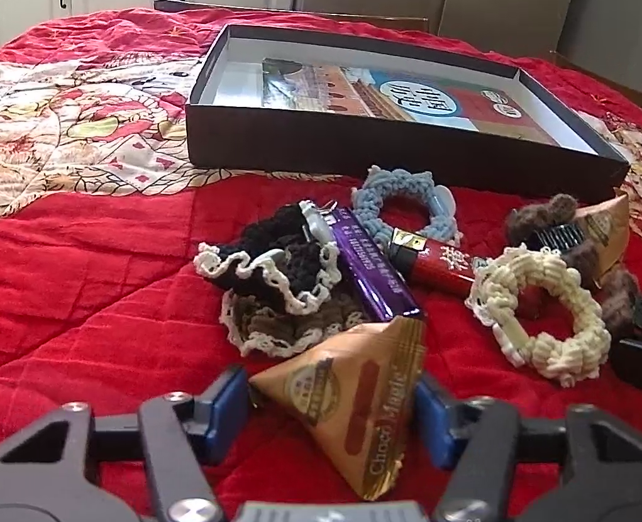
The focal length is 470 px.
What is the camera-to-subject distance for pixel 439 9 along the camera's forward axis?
1.31 meters

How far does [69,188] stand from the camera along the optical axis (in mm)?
244

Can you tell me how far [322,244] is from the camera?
19.5cm

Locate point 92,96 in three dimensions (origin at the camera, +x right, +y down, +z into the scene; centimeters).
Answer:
(-19.3, -13.8, 34.4)

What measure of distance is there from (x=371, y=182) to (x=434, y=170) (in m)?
0.06

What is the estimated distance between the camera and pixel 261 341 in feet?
0.56

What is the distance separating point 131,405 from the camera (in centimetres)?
15.2

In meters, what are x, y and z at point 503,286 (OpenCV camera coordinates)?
(0.082, 0.011, 0.199)

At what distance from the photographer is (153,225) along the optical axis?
0.752ft

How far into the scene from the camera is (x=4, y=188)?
0.779 ft

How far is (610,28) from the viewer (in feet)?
3.87

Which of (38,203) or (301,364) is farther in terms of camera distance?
(38,203)

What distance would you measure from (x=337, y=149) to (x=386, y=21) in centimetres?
53.2

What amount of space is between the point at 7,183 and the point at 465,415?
283 millimetres

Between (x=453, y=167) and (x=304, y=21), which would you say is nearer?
(x=453, y=167)

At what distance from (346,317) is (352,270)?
2.0cm

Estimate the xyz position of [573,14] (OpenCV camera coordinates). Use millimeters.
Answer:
(907, -899, 1344)

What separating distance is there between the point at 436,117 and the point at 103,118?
0.880 ft

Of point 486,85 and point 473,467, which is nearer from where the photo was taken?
point 473,467

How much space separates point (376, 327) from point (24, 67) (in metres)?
0.48

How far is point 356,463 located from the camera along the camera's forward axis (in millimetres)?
136

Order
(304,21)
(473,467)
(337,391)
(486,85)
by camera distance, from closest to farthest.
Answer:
(473,467) < (337,391) < (486,85) < (304,21)

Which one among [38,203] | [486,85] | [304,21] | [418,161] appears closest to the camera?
[38,203]
